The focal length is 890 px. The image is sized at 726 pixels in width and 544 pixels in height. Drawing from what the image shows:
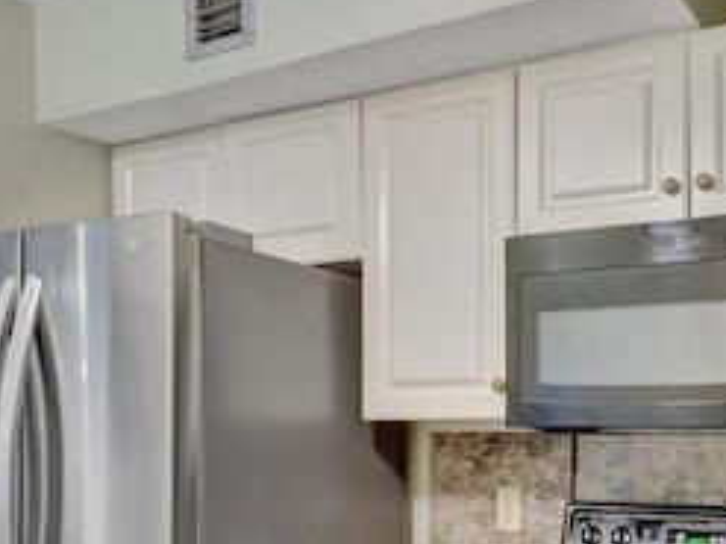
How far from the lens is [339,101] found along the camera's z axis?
90.0 inches

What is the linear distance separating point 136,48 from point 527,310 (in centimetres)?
121

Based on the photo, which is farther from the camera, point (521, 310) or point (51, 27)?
point (51, 27)

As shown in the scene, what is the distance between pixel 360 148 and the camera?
222 centimetres

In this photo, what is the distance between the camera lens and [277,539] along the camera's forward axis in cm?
189

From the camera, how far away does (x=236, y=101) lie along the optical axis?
2364mm

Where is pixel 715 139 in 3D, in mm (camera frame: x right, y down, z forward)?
(693, -265, 1694)

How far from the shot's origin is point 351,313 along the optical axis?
7.15 ft

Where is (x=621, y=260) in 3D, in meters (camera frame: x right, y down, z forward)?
(0.51, -0.03, 1.72)

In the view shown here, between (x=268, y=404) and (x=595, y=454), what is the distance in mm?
773

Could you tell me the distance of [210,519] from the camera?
175cm

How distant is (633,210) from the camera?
1.77 m

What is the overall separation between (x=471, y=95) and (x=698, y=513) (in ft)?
3.47

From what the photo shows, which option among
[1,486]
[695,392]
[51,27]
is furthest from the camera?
[51,27]

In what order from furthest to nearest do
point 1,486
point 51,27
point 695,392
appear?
1. point 51,27
2. point 1,486
3. point 695,392

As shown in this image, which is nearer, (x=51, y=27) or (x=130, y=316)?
(x=130, y=316)

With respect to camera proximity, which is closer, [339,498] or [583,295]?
[583,295]

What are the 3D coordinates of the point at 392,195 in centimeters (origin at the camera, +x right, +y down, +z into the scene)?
(8, -17, 213)

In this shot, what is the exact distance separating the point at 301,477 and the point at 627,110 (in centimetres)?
105

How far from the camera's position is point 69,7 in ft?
8.57

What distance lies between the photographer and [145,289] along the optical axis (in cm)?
182

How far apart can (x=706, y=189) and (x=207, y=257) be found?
98cm

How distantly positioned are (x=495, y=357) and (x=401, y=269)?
318mm
